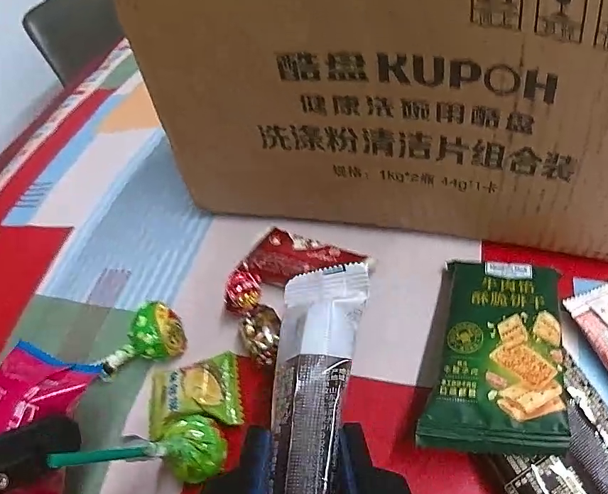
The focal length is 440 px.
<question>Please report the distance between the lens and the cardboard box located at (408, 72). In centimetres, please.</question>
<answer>14.5cm</answer>
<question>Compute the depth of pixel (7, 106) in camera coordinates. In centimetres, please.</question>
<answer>83.8cm</answer>
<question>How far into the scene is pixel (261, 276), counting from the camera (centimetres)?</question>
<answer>19.8cm</answer>
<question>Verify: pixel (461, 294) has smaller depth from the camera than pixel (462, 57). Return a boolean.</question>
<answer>false</answer>
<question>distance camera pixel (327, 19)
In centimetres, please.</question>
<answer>13.8cm</answer>
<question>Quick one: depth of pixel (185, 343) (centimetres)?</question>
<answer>18.7cm</answer>
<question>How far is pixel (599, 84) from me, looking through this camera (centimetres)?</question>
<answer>12.0cm</answer>
